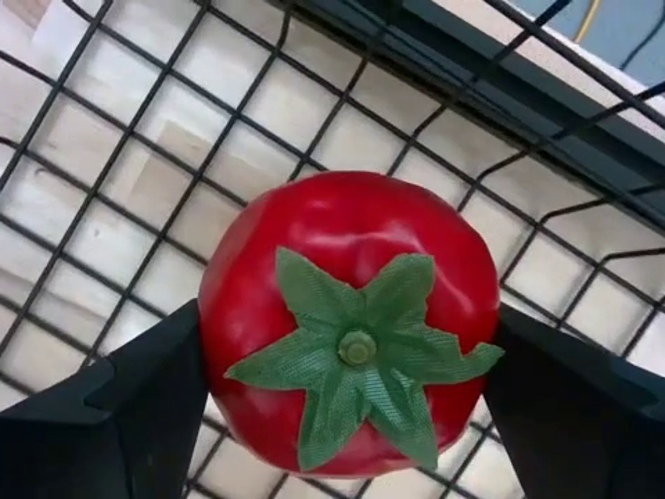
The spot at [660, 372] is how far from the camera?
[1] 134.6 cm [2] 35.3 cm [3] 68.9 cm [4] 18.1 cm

[4] 18.1 cm

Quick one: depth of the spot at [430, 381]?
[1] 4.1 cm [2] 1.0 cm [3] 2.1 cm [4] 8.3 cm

[4] 8.3 cm

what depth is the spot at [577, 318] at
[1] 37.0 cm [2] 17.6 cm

[2] 17.6 cm

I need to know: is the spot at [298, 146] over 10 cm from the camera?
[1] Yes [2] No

[1] Yes

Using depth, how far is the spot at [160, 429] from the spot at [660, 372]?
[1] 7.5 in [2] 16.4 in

[1] 7.5 in

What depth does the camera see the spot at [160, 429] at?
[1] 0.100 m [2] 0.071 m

[2] 0.071 m

